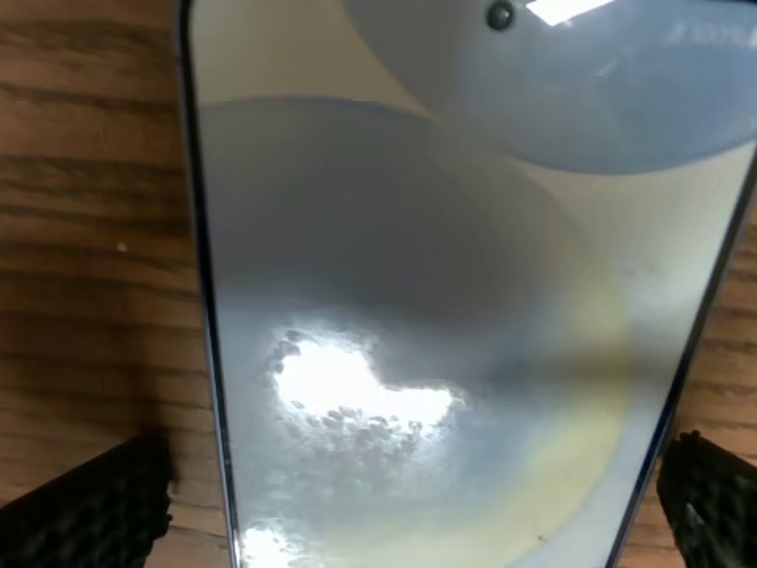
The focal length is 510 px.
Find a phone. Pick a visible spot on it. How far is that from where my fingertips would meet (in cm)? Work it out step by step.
Where the fingertips would meet: at (398, 466), depth ≈ 9.5 cm
Phone: at (477, 163), depth ≈ 7.2 cm
Forward = object depth − fingertip depth = 7.2 − 9.5 = -2.3 cm
Right of the fingertips ≈ 1.1 cm
Down from the fingertips ≈ -5.1 cm
Distance = √(forward² + right² + down²) = √((-2.3)² + 1.1² + (-5.1)²) = 5.7 cm
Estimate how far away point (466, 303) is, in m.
0.08
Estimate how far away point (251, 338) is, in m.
0.08
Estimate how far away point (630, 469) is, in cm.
9.9
